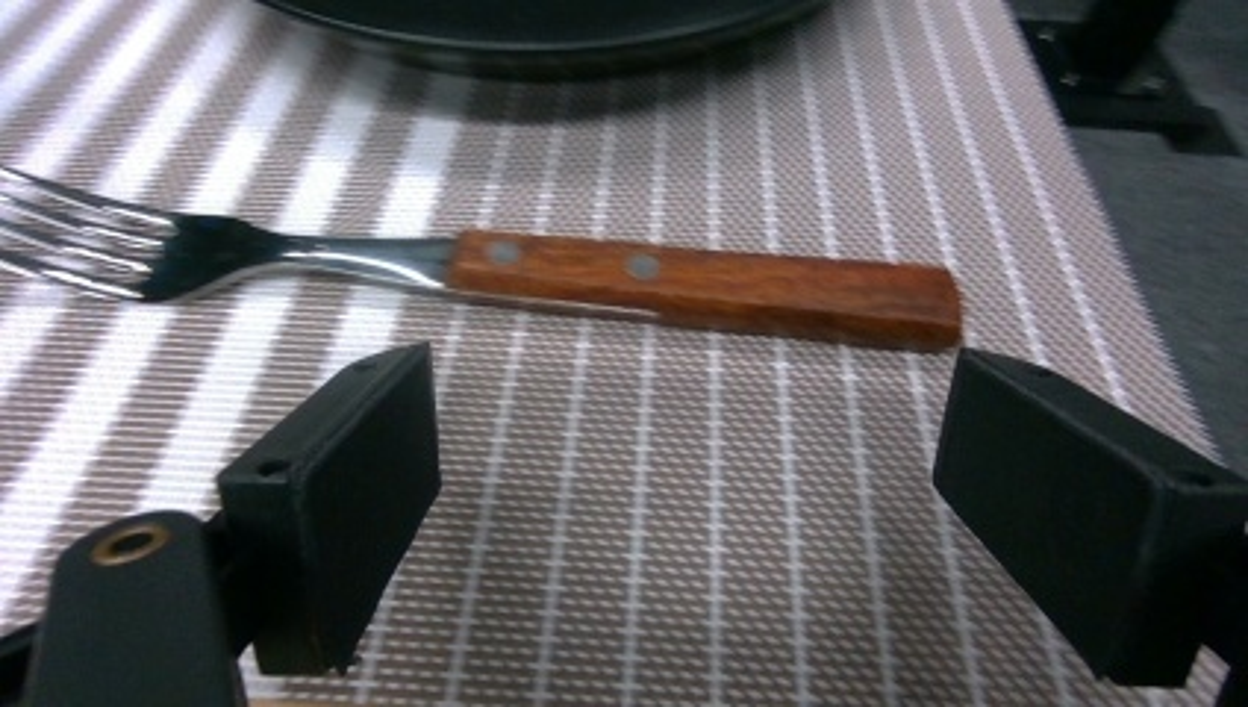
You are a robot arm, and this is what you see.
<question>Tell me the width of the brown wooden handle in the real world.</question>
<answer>1.5 cm.</answer>
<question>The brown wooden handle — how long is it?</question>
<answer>9.7 cm.</answer>
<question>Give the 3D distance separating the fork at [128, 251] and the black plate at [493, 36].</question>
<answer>9.1 cm.</answer>
